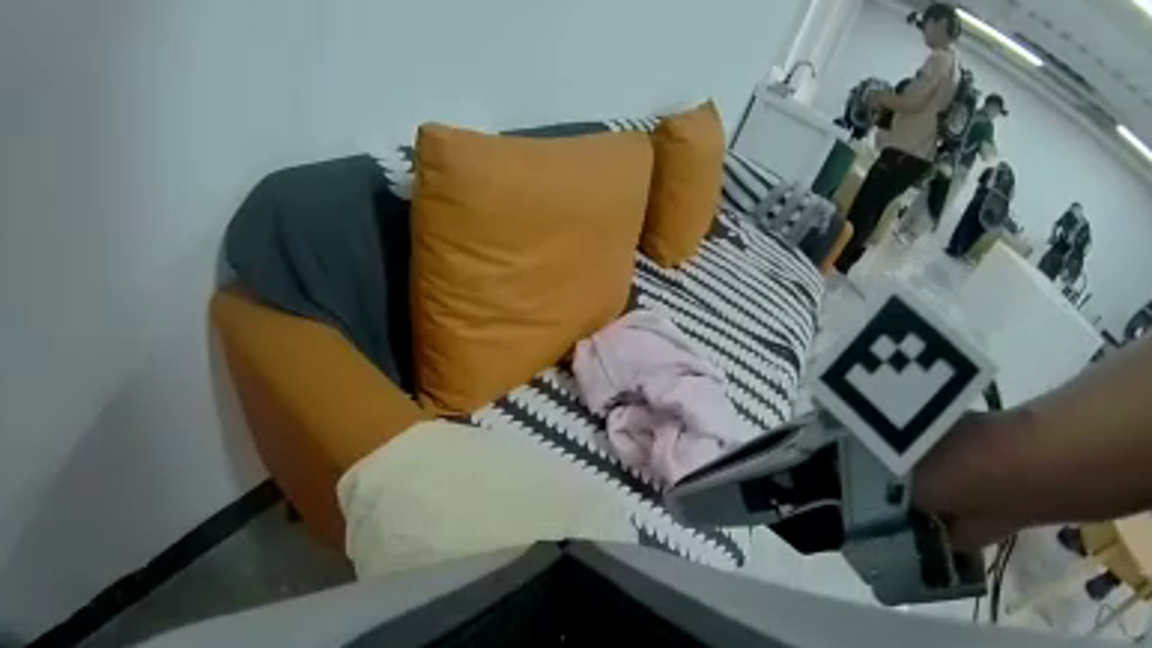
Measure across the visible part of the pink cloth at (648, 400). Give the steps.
True size ~ 17.6 cm
Endpoints: (607, 427), (708, 363)
Size in pixels = sqrt((708 - 607)**2 + (427 - 363)**2) = 120 px
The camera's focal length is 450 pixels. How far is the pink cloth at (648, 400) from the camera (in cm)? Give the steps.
Depth = focal length * true size / size in pixels = 450 * 17.6 / 120 = 66.0 cm
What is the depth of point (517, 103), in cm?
72.6
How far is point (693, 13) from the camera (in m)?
1.062
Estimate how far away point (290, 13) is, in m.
0.355
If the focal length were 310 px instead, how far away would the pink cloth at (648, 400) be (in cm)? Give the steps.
Depth = focal length * true size / size in pixels = 310 * 17.6 / 120 = 45.5 cm
